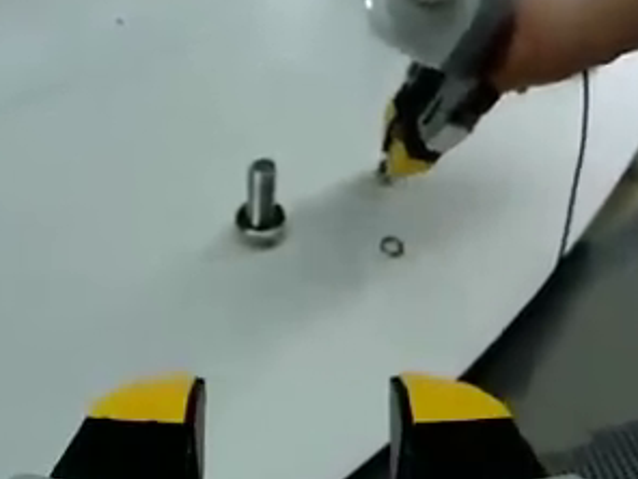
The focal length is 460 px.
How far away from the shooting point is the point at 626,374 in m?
0.294

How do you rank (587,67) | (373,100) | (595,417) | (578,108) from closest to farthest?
(587,67), (595,417), (373,100), (578,108)

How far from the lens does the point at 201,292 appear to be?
1.007 feet

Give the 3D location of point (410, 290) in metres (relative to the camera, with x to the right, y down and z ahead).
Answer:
(0.067, 0.038, 0.329)

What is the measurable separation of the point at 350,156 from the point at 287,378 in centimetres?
21.8

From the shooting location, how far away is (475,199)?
398mm

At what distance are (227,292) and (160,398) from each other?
8.58 inches

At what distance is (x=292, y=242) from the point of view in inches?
13.52

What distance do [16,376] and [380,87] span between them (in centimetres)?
45.4

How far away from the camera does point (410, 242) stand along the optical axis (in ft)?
1.171

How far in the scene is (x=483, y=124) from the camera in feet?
1.561

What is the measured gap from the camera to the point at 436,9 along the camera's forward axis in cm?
21.1

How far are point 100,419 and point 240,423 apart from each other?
0.608ft

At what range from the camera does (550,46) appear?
228 mm

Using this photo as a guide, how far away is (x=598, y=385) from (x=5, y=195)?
20.03 inches

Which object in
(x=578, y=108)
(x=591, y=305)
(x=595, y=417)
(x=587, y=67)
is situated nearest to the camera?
(x=587, y=67)

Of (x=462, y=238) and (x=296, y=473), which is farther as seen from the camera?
(x=462, y=238)

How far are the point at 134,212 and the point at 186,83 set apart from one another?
19.0 centimetres

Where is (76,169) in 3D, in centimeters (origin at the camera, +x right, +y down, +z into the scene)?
(-21.4, -5.7, 36.0)

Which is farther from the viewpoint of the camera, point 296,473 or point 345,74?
point 345,74

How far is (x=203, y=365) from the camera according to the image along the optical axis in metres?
0.275

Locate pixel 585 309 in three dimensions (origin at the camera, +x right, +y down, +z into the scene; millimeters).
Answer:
(223, 65, 335)

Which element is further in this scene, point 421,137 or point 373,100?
point 373,100
